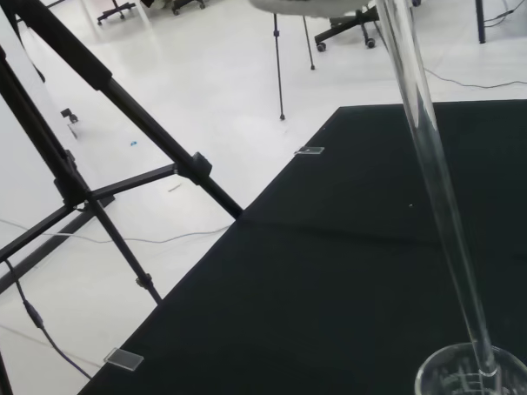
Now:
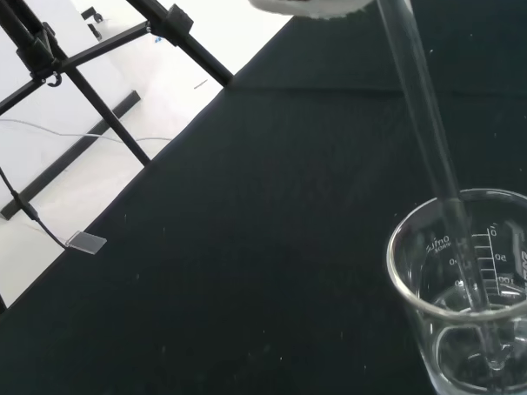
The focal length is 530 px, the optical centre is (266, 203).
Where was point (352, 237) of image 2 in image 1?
[364, 362]
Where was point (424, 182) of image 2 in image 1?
[418, 317]
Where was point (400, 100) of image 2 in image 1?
[390, 244]
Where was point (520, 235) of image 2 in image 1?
[502, 375]
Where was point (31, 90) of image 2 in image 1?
[64, 214]
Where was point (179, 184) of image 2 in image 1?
[206, 307]
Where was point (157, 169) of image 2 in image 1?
[185, 291]
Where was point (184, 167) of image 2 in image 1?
[209, 291]
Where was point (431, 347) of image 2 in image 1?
out of view
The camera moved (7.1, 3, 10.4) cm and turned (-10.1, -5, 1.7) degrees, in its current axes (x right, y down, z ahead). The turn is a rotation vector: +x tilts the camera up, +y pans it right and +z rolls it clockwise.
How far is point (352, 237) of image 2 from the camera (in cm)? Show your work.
In image 1: (364, 362)
Lens distortion: small
Without the rotation = (364, 362) rotated by (10.1, 5, -1.7) degrees = (412, 263)
Disparity in x = 412 - 352 = 60 px
Pixels from centre = 412 - 266 = 146 px
Depth = (focal length * move right - pixels from centre * move ahead) / disparity = (530 * 7.1 - 146 * 10.4) / 60 = (3763 - 1518.4) / 60 = 2244.6 / 60 = 37.4 cm
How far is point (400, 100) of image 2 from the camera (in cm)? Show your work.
In image 1: (390, 244)
Lens distortion: small
Without the rotation = (390, 244) rotated by (10.1, 5, -1.7) degrees = (440, 146)
Disparity in y = 146 - 100 = 46 px
Pixels from centre = 146 - 203 = -57 px
Depth = (focal length * move down - pixels from centre * move ahead) / disparity = (530 * 3 - (-57) * 10.4) / 46 = (1590 - (-592.8)) / 46 = 2182.8 / 46 = 47.5 cm
